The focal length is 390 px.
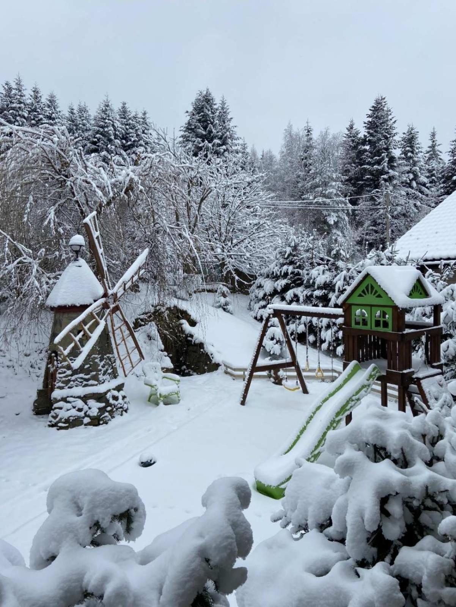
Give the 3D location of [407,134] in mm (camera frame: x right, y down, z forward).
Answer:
(10525, -9925, 22922)

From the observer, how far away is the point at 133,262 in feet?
26.9

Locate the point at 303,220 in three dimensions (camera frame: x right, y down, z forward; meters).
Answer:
(4.26, -4.69, 22.03)

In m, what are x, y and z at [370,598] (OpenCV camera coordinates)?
(0.42, 0.87, 1.16)

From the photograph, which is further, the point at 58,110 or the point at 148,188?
the point at 58,110

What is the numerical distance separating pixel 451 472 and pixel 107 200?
7177 mm

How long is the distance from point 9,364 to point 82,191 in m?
4.66

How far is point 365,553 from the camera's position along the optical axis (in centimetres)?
130

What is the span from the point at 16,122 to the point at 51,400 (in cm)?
1911

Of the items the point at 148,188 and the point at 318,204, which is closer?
the point at 148,188

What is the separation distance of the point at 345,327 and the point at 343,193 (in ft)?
65.5

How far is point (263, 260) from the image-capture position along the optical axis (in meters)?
16.4

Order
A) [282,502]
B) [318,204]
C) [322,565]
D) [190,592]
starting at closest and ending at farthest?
[190,592], [322,565], [282,502], [318,204]

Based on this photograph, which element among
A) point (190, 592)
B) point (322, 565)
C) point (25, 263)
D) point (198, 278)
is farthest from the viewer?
point (198, 278)

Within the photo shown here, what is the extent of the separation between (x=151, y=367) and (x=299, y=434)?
12.7ft

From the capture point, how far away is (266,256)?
15688 mm

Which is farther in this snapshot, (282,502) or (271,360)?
(271,360)

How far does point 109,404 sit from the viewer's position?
22.0 feet

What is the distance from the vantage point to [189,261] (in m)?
8.35

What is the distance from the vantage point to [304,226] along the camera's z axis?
862 inches

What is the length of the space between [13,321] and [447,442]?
313 inches

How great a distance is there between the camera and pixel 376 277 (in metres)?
4.70

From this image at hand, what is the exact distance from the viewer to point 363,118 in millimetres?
23828
